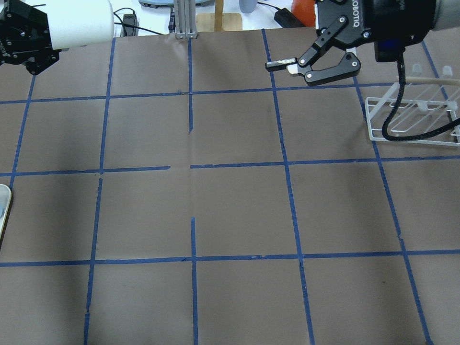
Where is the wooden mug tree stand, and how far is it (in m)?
(219, 21), 1.169 m
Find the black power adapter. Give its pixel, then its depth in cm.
(284, 17), 115.3 cm
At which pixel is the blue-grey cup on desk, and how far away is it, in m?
(244, 4), 1.176 m
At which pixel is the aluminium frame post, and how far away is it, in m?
(184, 10), 0.971 m
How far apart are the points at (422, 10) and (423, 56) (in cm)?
82.1
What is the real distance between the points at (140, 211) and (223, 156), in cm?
26.2
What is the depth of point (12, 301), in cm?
76.9
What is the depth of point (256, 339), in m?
0.706
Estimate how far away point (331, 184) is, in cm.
83.9
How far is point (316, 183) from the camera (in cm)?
84.2
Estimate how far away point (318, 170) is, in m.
0.859
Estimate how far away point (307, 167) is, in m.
0.867
